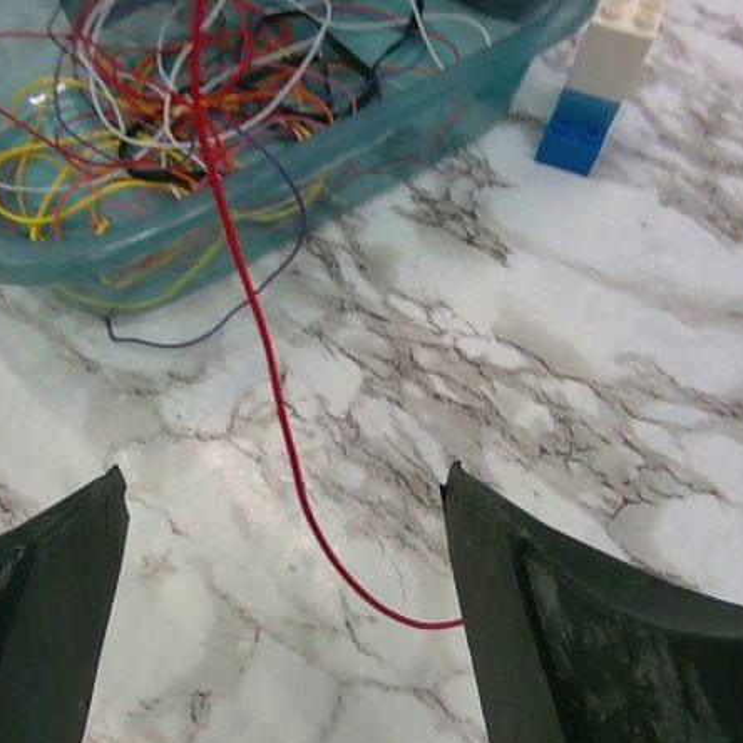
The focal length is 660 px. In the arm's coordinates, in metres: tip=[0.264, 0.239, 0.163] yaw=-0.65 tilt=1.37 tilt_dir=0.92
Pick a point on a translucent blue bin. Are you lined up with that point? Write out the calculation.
Translucent blue bin: pixel (464, 96)
Going straight down, the gripper lands at: (308, 619)
Offset right in the image ≈ 0.078 m
Offset up in the image ≈ 0.216 m
Image right, in the arm's axes = (cos(yaw), sin(yaw)) = (cos(-0.65), sin(-0.65)) = (0.796, -0.605)
Image up, in the arm's axes = (-sin(yaw), cos(yaw)) = (0.605, 0.796)
Move = offset right × image right + offset up × image up = 0.078 × (0.796, -0.605) + 0.216 × (0.605, 0.796) = (0.193, 0.125) m
Goal = tip + move = (0.264, 0.239) + (0.193, 0.125) = (0.457, 0.364) m
Distance to move = √(0.193² + 0.125²) = 0.230 m
Lined up (within 0.02 m)? 0.230 ≥ 0.02, so no
